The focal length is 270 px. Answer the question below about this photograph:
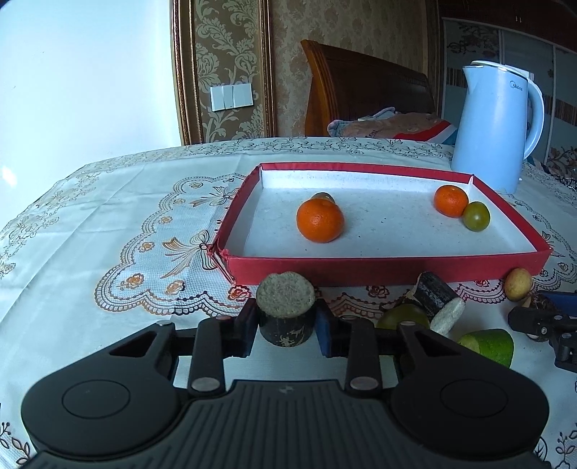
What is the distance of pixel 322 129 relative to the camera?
1.180 meters

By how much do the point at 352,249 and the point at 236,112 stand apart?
2.825 feet

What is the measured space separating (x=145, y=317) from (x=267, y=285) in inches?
4.22

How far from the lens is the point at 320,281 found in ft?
0.643

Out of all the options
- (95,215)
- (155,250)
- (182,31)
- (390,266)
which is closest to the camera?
(390,266)

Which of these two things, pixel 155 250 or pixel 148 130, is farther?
pixel 148 130

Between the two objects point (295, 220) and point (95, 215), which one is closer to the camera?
point (295, 220)

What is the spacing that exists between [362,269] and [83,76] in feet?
3.016

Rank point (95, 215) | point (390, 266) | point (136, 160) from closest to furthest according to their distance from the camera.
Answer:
1. point (390, 266)
2. point (95, 215)
3. point (136, 160)

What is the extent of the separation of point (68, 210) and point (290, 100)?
105.4 cm

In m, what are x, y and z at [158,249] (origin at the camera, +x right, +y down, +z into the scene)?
(-0.127, 0.010, 0.250)

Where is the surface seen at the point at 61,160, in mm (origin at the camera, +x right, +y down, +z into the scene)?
(-714, -255, 610)

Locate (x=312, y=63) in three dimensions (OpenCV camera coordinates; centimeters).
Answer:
(12.2, -80.7, 104.1)

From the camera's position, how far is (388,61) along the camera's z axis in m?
1.499

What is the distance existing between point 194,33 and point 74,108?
452 mm

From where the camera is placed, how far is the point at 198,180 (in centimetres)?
40.1

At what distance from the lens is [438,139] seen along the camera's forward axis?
1.317 metres

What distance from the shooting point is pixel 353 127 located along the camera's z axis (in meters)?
1.085

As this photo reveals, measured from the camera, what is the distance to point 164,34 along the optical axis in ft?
1.987

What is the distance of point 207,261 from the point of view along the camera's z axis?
23.2 centimetres

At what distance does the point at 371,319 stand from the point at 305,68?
1.281 meters

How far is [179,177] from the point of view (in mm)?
417

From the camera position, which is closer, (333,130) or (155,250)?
(155,250)
